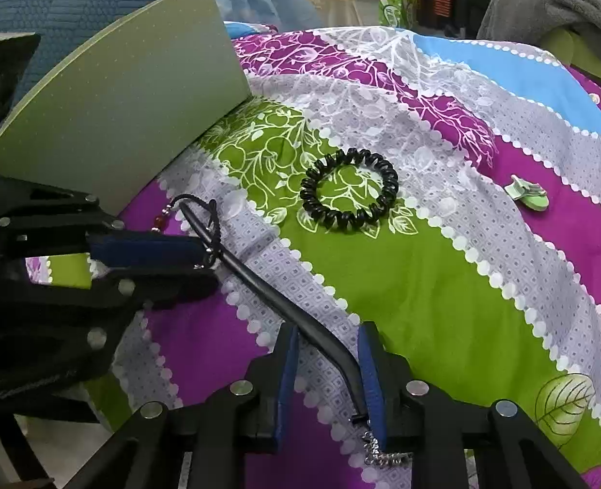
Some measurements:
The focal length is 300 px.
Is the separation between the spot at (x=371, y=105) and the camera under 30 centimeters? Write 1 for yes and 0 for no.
1
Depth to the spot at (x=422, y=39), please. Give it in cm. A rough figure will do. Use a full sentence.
The range from the camera to the spot at (x=422, y=39) is 22 centimeters.
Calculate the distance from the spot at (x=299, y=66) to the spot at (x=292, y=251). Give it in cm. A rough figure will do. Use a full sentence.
The estimated distance from the spot at (x=292, y=251) to the spot at (x=299, y=66) is 18 centimeters.
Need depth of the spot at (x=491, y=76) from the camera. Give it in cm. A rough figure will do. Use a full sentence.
From the lens, the spot at (x=491, y=76) is about 18 centimeters away.
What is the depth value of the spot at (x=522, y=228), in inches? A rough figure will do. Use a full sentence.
In camera coordinates, the spot at (x=522, y=228) has a depth of 5 inches.
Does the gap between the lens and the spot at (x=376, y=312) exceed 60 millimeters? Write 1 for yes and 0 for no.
1
